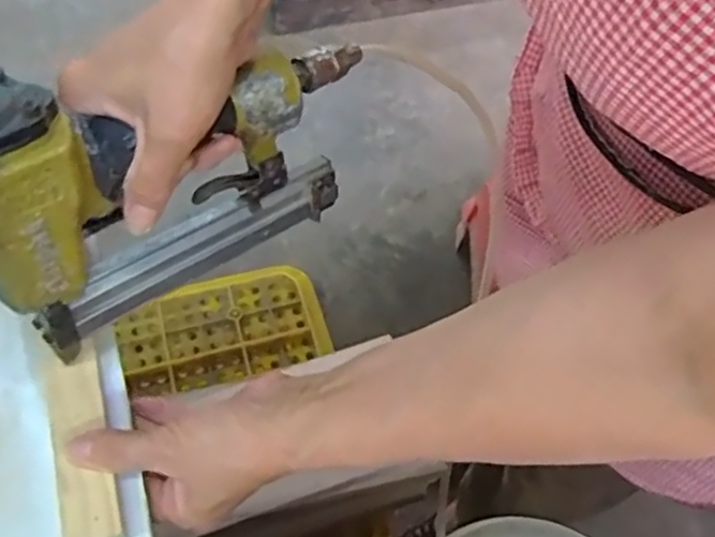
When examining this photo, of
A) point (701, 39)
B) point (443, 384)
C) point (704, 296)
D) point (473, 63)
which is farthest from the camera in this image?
point (473, 63)

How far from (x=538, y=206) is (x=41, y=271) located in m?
0.355

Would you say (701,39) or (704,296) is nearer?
(701,39)

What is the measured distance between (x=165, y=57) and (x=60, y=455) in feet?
0.738

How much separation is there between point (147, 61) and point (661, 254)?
0.237 metres

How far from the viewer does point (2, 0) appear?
5.700 ft

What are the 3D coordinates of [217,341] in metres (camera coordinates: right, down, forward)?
(-0.182, 0.094, 0.894)

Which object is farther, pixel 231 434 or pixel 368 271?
pixel 368 271

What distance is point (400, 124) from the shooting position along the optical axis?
1.582 m

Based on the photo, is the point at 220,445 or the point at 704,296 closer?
the point at 704,296

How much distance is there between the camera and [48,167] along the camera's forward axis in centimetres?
30.2

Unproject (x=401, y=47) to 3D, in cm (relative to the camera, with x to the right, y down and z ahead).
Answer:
(10.6, -53.7, 169.3)

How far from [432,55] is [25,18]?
101.9 cm

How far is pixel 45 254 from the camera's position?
12.79 inches

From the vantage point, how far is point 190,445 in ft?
1.214

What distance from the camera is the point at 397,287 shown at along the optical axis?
1.304 metres

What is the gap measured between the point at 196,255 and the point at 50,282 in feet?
0.344

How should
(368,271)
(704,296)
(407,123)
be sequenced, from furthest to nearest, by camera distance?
(407,123) > (368,271) > (704,296)

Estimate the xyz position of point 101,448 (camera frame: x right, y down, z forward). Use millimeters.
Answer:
(-139, 98, 373)

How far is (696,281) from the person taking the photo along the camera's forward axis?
23.1 centimetres

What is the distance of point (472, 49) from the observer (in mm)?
1786

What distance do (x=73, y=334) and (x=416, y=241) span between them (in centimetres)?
103.5

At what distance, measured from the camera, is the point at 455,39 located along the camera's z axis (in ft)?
5.822
